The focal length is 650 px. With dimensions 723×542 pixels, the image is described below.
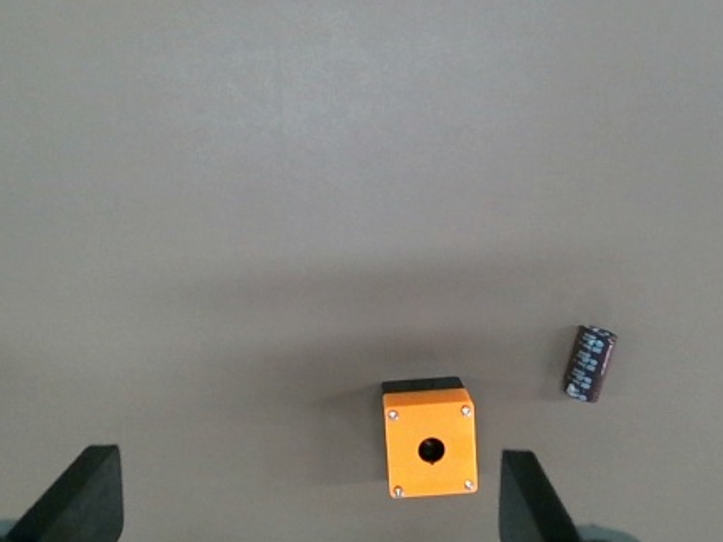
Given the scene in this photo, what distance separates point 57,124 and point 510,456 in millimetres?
517

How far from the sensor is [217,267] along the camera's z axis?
0.565 metres

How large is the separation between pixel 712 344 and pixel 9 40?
66.8 cm

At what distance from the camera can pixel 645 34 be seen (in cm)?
53.6

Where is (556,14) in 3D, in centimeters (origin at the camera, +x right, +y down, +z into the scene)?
(16.5, -21.7, 53.2)

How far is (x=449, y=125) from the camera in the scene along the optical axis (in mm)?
547

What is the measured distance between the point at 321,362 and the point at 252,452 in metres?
0.105

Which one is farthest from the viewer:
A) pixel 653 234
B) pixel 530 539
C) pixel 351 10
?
pixel 653 234

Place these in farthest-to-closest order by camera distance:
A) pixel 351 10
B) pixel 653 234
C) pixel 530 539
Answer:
pixel 653 234 > pixel 351 10 > pixel 530 539

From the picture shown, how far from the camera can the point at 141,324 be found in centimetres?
57.3

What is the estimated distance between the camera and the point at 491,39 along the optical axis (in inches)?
21.06

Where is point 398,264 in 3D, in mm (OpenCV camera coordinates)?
(32, -6, 567)

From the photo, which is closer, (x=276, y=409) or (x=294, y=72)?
(x=294, y=72)

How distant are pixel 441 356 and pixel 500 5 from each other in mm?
307

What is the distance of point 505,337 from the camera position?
580 mm

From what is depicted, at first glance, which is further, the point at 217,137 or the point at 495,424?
the point at 495,424

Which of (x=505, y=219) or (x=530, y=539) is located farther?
(x=505, y=219)

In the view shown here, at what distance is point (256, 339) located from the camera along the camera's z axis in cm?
57.7

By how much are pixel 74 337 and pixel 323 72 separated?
32.0 centimetres

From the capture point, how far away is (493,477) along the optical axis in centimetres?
60.3

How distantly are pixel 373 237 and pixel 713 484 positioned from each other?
391 millimetres

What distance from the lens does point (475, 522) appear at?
610 millimetres

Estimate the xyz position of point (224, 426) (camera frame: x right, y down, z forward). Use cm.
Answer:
(-12.3, 13.9, 59.1)
